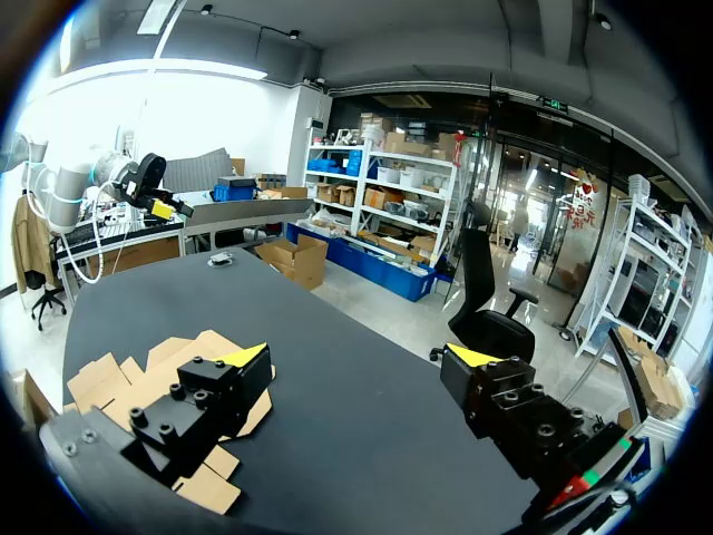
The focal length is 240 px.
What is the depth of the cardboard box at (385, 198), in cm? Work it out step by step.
True size ≈ 42.6 cm
Opposite edges: (366, 194), (400, 202)
Size in pixels = √((400 - 366)² + (202 - 194)²) = 35 px
Depth = focal length × true size / size in pixels = 240 × 42.6 / 35 = 292.1 cm
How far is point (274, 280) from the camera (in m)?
0.68
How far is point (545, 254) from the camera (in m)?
3.43
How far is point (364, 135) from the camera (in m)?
2.61
